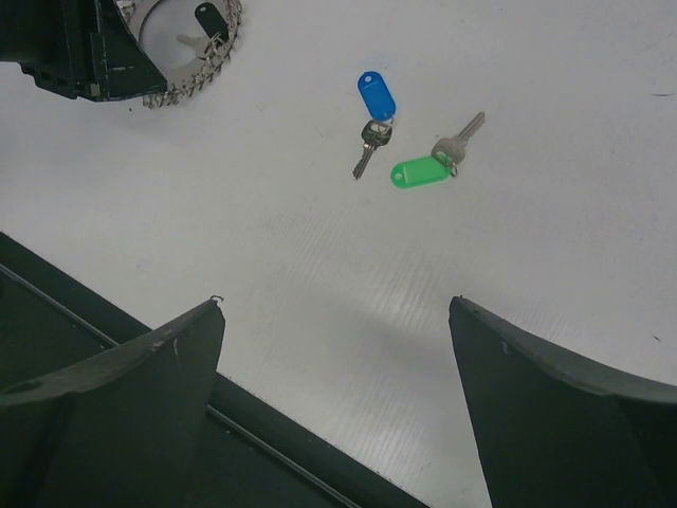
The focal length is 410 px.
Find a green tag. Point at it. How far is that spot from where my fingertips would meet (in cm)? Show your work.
Where the fingertips would meet: at (335, 308), depth ≈ 14.9 cm
Green tag: at (419, 171), depth ≈ 33.2 cm
Forward = object depth − fingertip depth = 33.2 − 14.9 = 18.3 cm
Right of the fingertips ≈ 6.5 cm
Down from the fingertips ≈ -8.8 cm
Straight-line distance = √(forward² + right² + down²) = √(18.3² + 6.5² + (-8.8)²) = 21.3 cm
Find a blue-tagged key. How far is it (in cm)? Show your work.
Position in the image: (372, 87)
Edge pixels: (365, 102), (389, 90)
Apparent size = √((389 − 365)² + (102 − 90)²) = 27 px
Actual size ≈ 2.2 cm
Distance = focal length × actual size / apparent size = 410 × 2.2 / 27 = 33.4 cm
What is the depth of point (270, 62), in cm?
38.2
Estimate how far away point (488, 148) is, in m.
0.323
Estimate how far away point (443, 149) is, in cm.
32.8
